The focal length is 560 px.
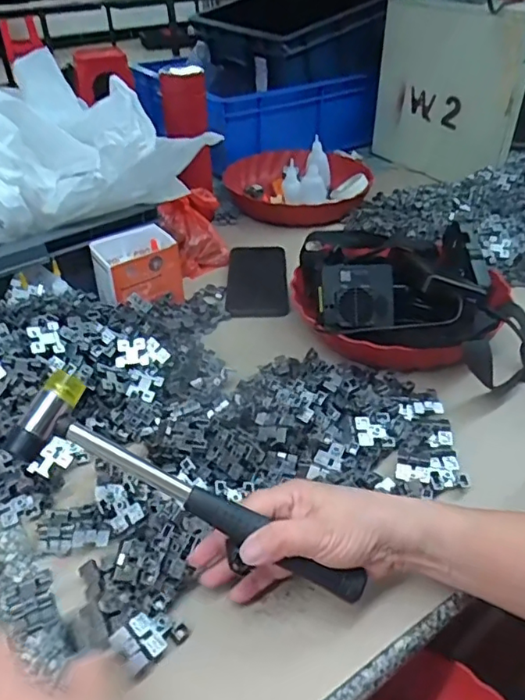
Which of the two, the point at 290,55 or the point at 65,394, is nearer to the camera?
the point at 65,394

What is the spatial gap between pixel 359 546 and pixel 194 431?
0.19 metres

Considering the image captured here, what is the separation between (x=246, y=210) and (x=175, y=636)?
68.5 cm

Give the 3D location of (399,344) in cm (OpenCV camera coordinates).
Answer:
(13.6, -0.5, 55.2)

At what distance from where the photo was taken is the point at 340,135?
4.012 ft

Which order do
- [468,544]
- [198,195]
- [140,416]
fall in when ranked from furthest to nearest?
[198,195] → [140,416] → [468,544]

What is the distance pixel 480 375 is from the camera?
563 millimetres

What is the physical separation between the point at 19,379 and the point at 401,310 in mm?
399

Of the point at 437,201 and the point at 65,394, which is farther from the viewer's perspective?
the point at 437,201

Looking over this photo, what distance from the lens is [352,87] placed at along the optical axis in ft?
3.62

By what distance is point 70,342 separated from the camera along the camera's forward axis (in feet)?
1.79

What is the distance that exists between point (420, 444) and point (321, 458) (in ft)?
0.31

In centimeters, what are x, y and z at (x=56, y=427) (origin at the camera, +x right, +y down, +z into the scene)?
(-13.6, 5.1, 36.7)

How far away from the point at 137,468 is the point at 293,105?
981 mm

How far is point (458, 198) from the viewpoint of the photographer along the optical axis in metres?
0.84

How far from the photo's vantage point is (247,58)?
115.5 centimetres

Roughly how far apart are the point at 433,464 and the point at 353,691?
19.7 cm

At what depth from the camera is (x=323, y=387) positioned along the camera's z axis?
515 millimetres

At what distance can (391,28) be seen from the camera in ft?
3.58

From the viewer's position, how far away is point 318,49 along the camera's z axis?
1.04m

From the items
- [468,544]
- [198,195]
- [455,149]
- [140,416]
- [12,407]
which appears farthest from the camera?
[455,149]

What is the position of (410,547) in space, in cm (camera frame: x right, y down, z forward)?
(9.8, 13.0, 36.8)

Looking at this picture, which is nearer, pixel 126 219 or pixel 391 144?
pixel 126 219
